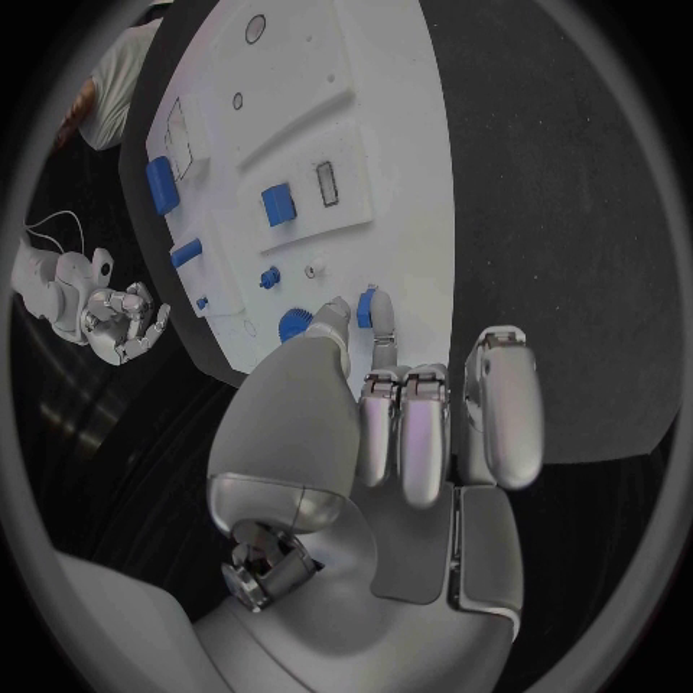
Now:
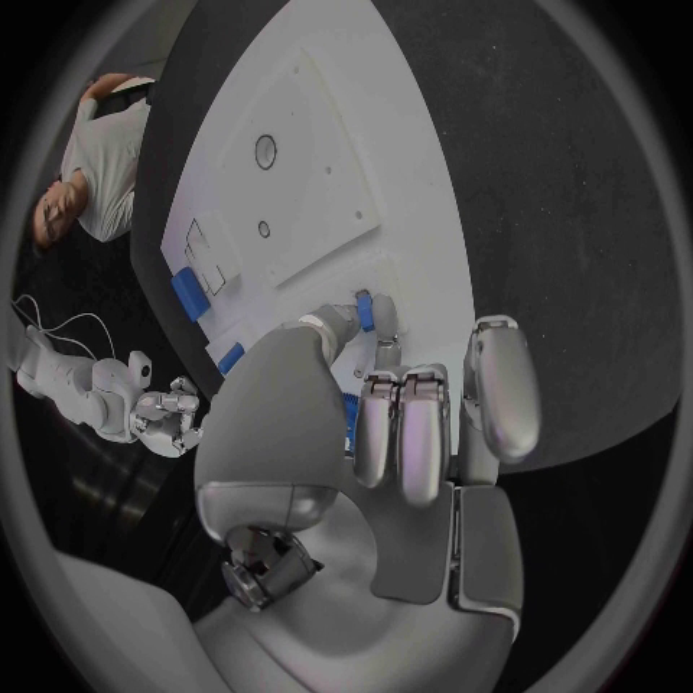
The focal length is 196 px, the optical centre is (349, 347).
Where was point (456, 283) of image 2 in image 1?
[436, 170]
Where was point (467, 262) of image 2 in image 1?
[449, 146]
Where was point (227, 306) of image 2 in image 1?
[195, 200]
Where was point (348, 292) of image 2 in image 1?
[310, 164]
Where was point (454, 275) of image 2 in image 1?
[433, 158]
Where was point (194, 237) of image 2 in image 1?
[174, 119]
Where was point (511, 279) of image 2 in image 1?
[503, 187]
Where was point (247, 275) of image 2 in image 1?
[216, 158]
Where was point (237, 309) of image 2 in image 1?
[202, 200]
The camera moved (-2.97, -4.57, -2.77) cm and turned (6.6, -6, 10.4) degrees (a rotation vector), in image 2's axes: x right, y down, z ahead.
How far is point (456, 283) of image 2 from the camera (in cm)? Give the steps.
Match in image 1: (436, 170)
Lens distortion: too large to triangulate
Depth by eye ≈ 12.2 cm
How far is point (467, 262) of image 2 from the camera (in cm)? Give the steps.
Match in image 1: (449, 146)
Lens distortion: too large to triangulate
Depth by eye ≈ 11.2 cm
